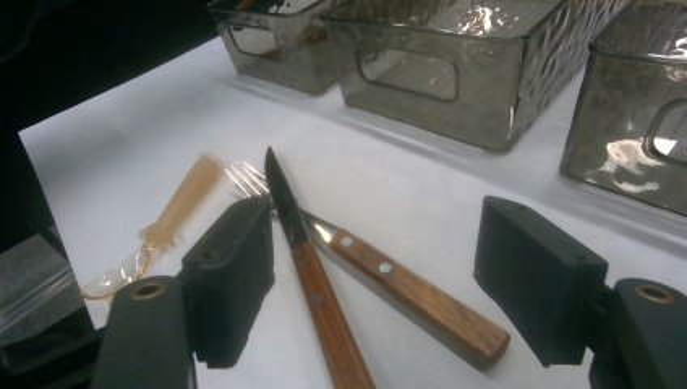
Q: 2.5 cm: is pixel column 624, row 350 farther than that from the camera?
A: yes
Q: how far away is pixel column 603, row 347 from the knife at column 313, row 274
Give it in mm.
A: 133 mm
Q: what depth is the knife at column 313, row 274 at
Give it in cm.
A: 18.1 cm
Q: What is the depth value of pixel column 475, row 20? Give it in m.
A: 0.379 m
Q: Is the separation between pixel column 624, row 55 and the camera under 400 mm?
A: yes
